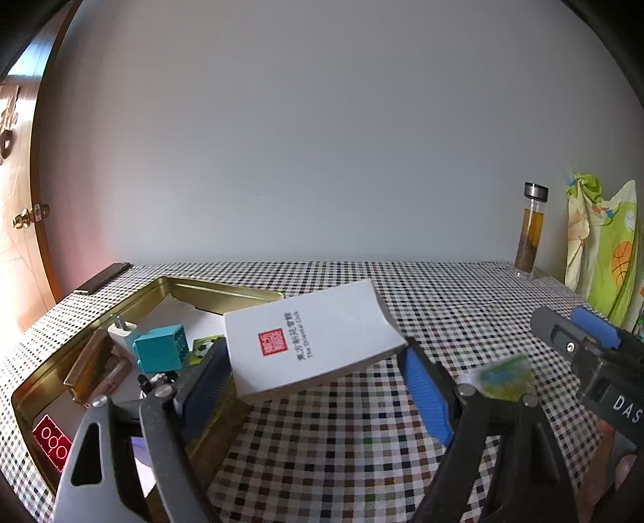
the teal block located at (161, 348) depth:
168 millimeters.
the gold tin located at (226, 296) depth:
284 millimeters.
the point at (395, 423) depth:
162 millimeters.
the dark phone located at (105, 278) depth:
397 millimeters.
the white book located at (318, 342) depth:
99 millimeters.
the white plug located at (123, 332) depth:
178 millimeters.
